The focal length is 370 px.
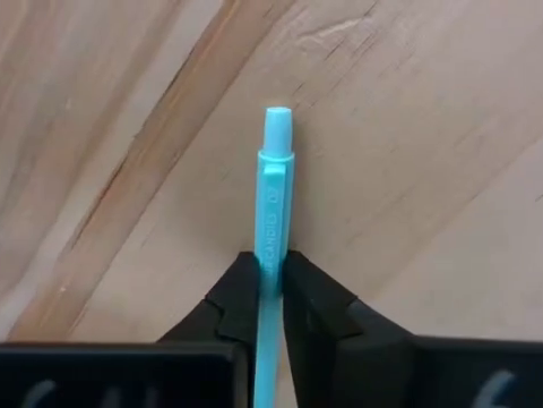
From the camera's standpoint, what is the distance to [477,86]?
0.101 m

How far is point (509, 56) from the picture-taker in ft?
0.326

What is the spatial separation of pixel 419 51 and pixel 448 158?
0.031 metres

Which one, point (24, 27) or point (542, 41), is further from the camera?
point (542, 41)

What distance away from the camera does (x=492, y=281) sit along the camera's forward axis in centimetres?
13.1

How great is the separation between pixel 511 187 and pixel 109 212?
119 millimetres

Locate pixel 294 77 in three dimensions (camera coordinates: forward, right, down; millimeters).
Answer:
(92, 6, -31)

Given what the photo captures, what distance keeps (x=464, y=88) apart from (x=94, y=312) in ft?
0.408

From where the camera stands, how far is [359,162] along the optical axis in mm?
104

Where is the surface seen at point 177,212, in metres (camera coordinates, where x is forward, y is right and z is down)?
(0.101, -0.027, 0.002)

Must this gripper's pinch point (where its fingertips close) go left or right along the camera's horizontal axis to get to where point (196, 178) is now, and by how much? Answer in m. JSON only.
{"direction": "left", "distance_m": 0.021}

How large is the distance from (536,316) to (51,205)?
16.8 centimetres

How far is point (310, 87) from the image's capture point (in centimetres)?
9.4

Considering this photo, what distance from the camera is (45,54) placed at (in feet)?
0.262

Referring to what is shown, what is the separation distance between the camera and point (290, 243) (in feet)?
0.366

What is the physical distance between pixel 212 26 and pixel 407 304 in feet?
0.349

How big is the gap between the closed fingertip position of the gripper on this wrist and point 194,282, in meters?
0.025

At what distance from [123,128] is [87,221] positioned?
0.095 feet

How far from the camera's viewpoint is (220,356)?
0.112ft

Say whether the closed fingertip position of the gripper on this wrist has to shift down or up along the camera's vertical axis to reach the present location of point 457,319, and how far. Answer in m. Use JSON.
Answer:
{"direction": "down", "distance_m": 0.021}

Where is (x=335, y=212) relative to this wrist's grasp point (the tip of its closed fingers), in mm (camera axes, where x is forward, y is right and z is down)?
(0, 18, -17)

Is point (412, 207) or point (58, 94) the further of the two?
point (412, 207)

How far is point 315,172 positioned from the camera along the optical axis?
4.07 inches

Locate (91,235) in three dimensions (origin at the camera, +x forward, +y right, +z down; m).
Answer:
(0.099, -0.051, 0.009)

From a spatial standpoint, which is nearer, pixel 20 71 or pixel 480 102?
pixel 20 71
